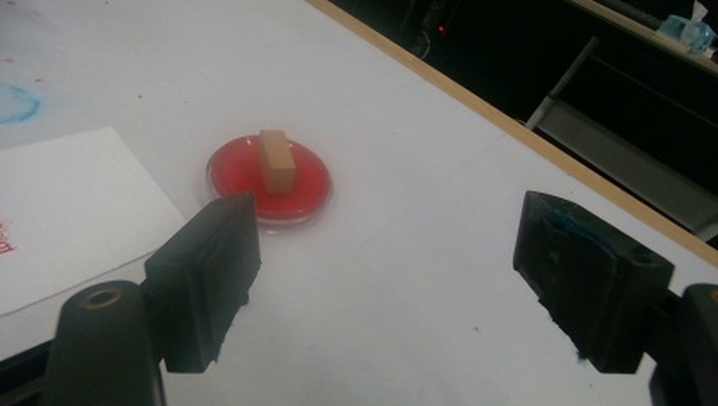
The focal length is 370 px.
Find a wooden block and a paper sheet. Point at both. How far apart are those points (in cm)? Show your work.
Wooden block: at (275, 151), depth ≈ 21.4 cm
Paper sheet: at (88, 213), depth ≈ 19.2 cm
Difference across the image ≈ 10.0 cm
Depth difference = 21.4 − 19.2 = 2.2 cm
Total distance = √(difference across the image² + depth difference²) = √(10.0² + 2.2²) = 10.2 cm
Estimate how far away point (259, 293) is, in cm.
19.1
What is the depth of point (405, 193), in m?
0.286
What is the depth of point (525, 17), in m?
1.572
